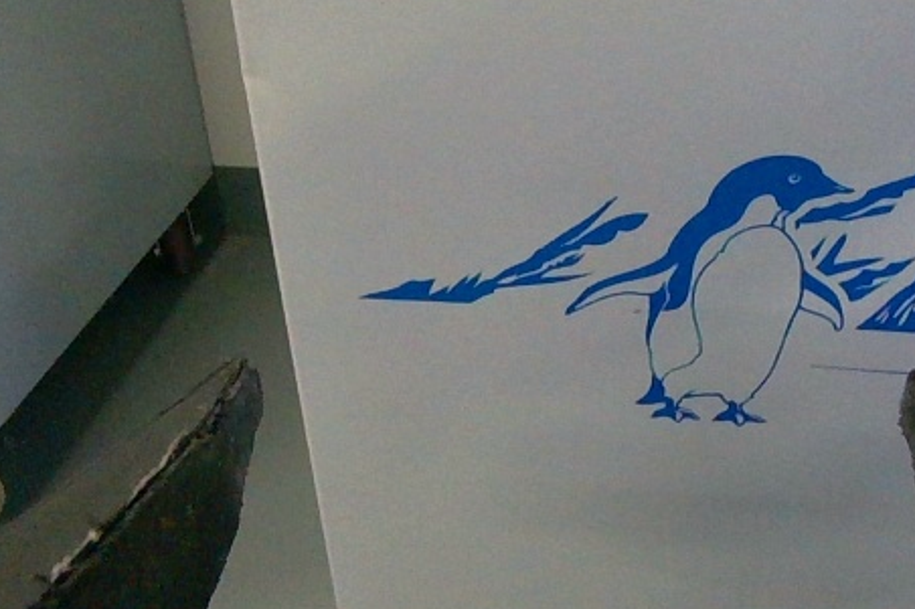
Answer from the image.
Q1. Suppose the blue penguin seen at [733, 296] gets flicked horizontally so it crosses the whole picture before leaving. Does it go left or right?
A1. left

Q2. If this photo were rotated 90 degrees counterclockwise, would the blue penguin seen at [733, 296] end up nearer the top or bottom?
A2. top

